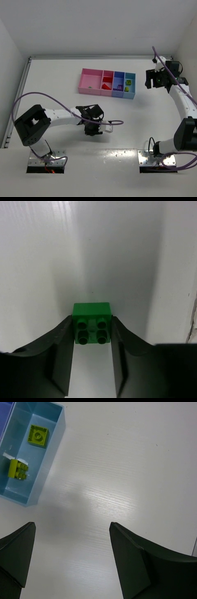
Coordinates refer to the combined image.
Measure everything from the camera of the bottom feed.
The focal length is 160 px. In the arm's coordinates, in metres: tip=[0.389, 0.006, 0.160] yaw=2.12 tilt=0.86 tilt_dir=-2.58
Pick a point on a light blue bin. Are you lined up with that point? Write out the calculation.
Light blue bin: pixel (56, 435)
Spot straight below the gripper: (74, 513)
Error right in the image ≈ -0.029 m
Error up in the image ≈ 0.136 m
Image right, in the arm's axes = (cos(yaw), sin(yaw)) = (cos(2.12), sin(2.12)) = (-0.522, 0.853)
Image up, in the arm's axes = (-sin(yaw), cos(yaw)) = (-0.853, -0.522)
Move = error right × image right + error up × image up = -0.029 × (-0.522, 0.853) + 0.136 × (-0.853, -0.522) = (-0.101, -0.096) m
Goal = tip + move = (0.389, 0.006) + (-0.101, -0.096) = (0.288, -0.090) m
Distance to move = √((-0.101)² + (-0.096)²) = 0.139 m
Lined up (within 0.02 m)? 0.139 ≥ 0.02, so no
